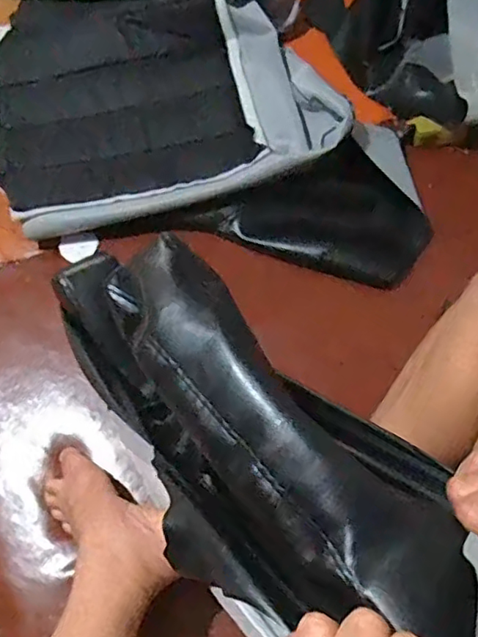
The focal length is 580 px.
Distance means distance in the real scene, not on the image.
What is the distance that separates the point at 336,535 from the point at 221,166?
2.222 feet

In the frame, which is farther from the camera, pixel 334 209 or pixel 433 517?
pixel 334 209

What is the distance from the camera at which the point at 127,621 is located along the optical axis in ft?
1.69

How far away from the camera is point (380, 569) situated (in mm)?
261

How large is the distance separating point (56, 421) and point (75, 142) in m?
0.43

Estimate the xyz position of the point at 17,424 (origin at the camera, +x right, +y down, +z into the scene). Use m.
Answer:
(-0.289, 0.138, 0.753)

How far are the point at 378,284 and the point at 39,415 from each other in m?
0.49

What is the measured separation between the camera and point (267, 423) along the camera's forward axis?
11.91 inches

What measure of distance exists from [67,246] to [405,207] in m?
0.50

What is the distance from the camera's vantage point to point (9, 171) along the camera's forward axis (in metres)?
0.87

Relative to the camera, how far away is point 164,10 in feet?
3.07

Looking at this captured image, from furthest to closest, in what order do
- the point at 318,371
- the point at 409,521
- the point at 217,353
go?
the point at 318,371 > the point at 217,353 > the point at 409,521

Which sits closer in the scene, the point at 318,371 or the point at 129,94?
the point at 318,371

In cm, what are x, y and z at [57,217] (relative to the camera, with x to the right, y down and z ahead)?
(-26.0, -14.5, 83.1)

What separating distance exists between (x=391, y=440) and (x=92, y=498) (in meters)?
0.36

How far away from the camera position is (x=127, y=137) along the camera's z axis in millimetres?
884

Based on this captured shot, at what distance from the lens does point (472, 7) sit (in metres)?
0.95

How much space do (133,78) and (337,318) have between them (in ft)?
1.63

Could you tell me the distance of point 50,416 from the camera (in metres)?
0.76

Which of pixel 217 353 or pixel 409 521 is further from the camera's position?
pixel 217 353

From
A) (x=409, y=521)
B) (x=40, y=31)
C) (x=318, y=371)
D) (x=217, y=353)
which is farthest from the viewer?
(x=40, y=31)

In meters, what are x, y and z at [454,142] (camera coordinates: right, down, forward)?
(0.334, -0.273, 0.889)

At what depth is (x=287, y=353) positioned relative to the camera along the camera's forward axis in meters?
0.77
